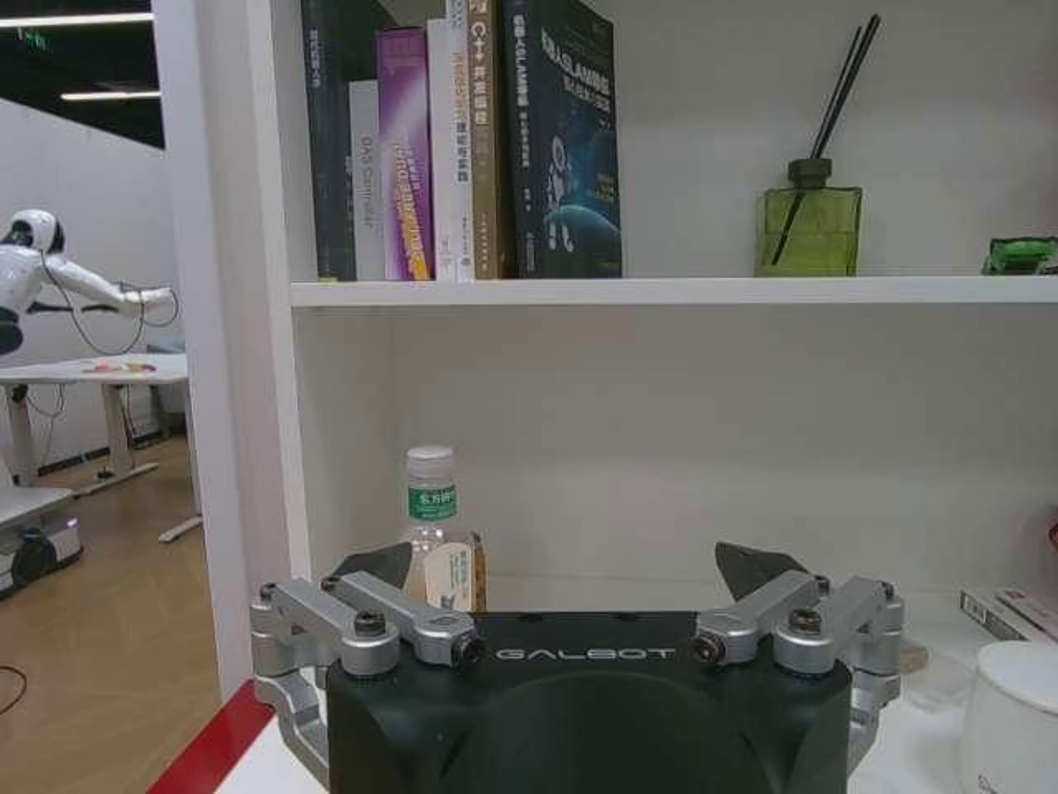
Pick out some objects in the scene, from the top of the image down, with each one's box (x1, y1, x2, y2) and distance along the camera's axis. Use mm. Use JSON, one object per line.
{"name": "white book", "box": [446, 0, 474, 281], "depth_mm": 536}
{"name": "brown book", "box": [468, 0, 517, 280], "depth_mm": 515}
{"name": "dark blue book", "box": [504, 0, 622, 278], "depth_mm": 559}
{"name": "white book", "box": [427, 20, 456, 283], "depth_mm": 524}
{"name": "purple book", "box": [377, 28, 435, 281], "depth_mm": 537}
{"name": "white book", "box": [349, 81, 385, 281], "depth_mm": 544}
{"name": "green glass diffuser bottle", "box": [757, 157, 863, 278], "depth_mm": 641}
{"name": "white table", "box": [0, 354, 202, 543], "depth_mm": 2995}
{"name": "clear plastic bottle", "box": [405, 447, 484, 612], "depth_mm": 547}
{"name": "white box", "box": [960, 589, 1055, 645], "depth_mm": 653}
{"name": "white table", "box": [217, 592, 995, 794], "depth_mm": 478}
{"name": "white cup", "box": [960, 642, 1058, 794], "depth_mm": 398}

